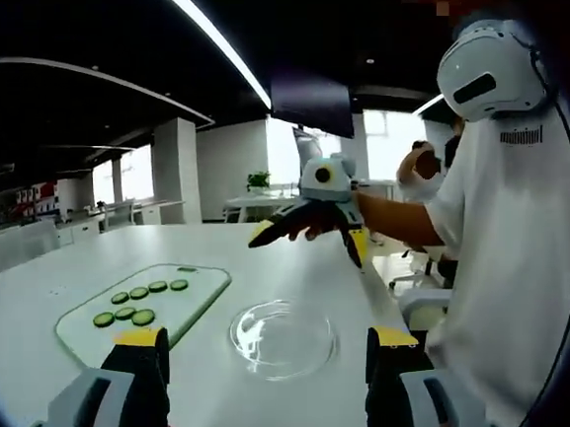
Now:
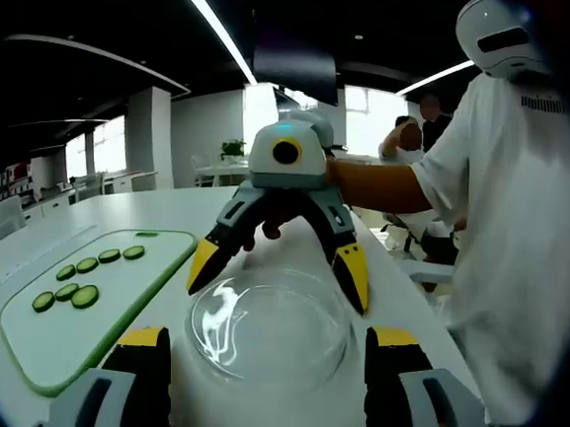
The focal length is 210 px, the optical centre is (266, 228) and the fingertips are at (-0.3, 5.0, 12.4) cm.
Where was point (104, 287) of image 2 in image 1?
[158, 310]
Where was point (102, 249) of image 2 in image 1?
[150, 281]
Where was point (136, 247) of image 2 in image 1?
[180, 280]
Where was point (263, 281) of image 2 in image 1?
[284, 309]
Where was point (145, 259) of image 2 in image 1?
[189, 291]
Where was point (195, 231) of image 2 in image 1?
[227, 268]
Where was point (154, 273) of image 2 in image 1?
[199, 302]
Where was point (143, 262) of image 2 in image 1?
[188, 293]
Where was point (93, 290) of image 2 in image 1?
[150, 313]
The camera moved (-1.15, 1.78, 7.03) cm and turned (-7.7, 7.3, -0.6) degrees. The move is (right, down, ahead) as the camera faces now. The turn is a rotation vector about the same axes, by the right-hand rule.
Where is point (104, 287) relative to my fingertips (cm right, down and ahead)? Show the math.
Match in image 1: (158, 310)
Lens distortion: too large to triangulate
Depth by eye ~ 15.4 cm
Right of the camera ~ -15.9 cm
Down from the camera ~ 5.8 cm
Offset = (right, down, depth) - fingertips = (-15.9, 5.8, 15.4) - (-0.3, 5.0, 12.4) = (-15.6, 0.8, 3.0) cm
Would the fingertips close on that exact spot? no
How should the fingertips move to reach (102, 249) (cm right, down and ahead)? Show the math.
Match in image 1: (150, 281)
Lens distortion: too large to triangulate
Depth by eye ~ 23.4 cm
Right of the camera ~ -23.8 cm
Down from the camera ~ 3.1 cm
Offset = (right, down, depth) - fingertips = (-23.8, 3.1, 23.4) - (-0.3, 5.0, 12.4) = (-23.5, -1.9, 11.0) cm
Would the fingertips close on that exact spot? no
